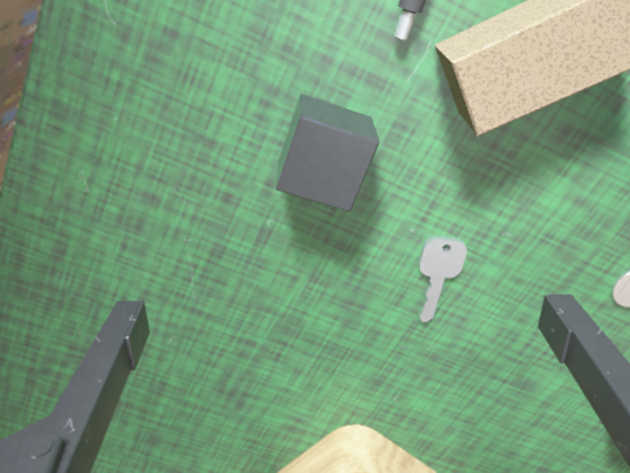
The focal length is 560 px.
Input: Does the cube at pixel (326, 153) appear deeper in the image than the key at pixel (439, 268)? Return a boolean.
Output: False
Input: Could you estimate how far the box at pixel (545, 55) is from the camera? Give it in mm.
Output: 191 mm
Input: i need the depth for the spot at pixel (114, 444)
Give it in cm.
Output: 32.5 cm
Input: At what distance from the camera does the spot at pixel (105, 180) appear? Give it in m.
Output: 0.243 m
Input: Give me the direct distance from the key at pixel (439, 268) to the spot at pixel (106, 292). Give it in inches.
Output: 6.3 in
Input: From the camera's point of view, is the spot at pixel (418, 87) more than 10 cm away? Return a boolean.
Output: True
